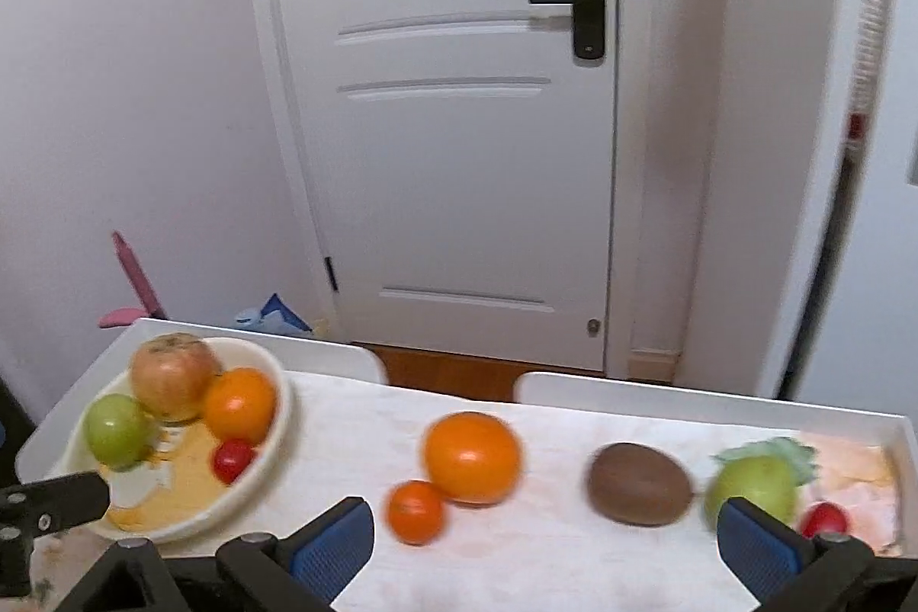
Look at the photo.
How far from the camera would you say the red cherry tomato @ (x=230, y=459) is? It's 330 millimeters away.
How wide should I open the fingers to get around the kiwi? My estimate is 62 millimeters.
